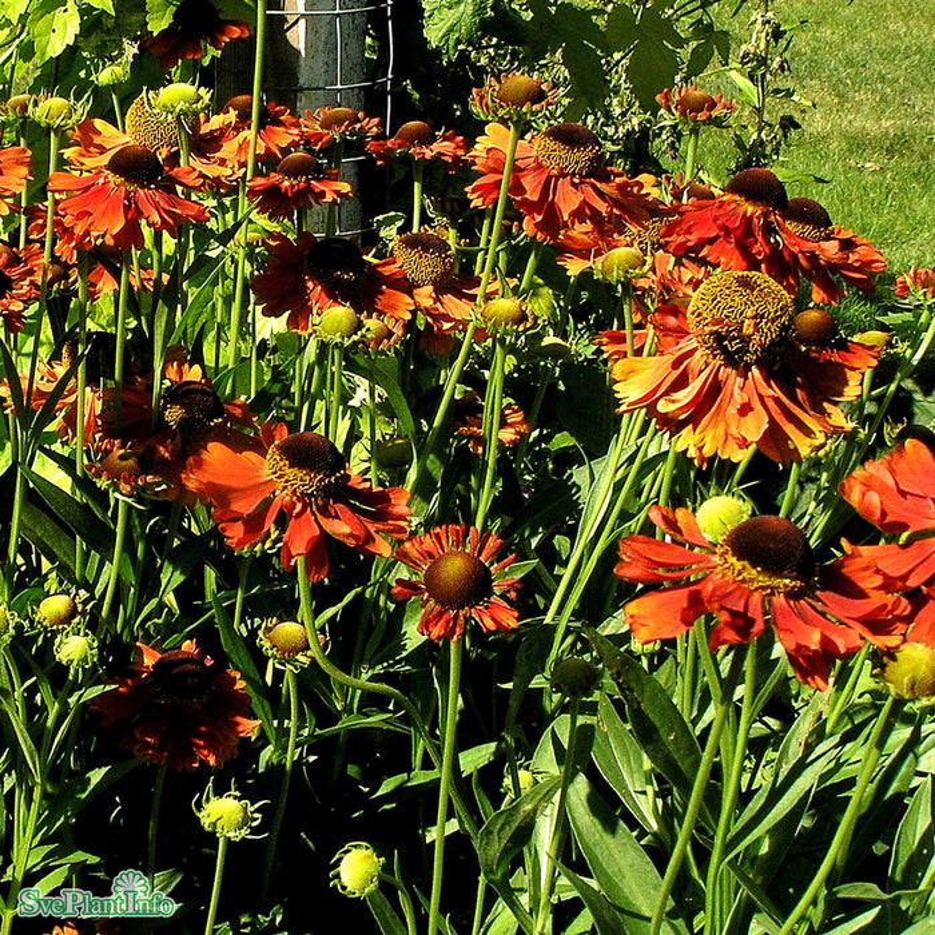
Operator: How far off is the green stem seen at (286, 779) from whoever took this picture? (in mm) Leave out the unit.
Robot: 459
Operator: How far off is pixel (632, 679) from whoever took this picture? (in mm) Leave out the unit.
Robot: 391
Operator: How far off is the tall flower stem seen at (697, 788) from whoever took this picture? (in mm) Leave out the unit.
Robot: 374
